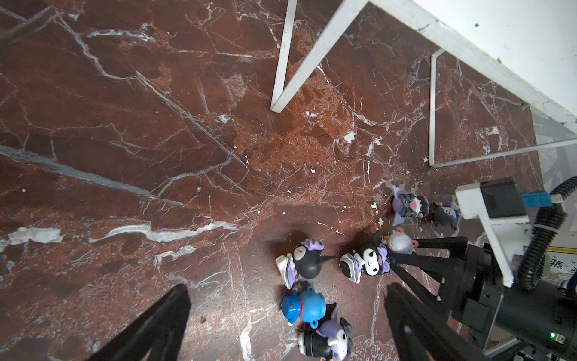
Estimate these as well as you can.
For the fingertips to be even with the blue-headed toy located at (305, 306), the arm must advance 0.075 metres.
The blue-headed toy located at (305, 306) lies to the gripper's right.
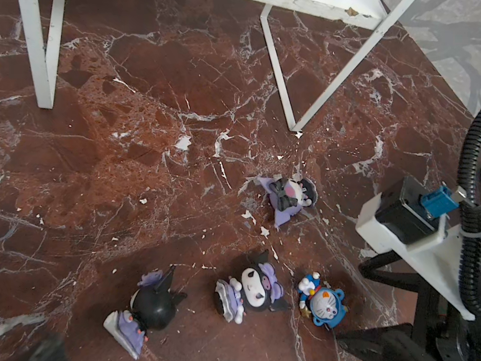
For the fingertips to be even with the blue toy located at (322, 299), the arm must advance 0.157 metres.
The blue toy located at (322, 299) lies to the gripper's right.
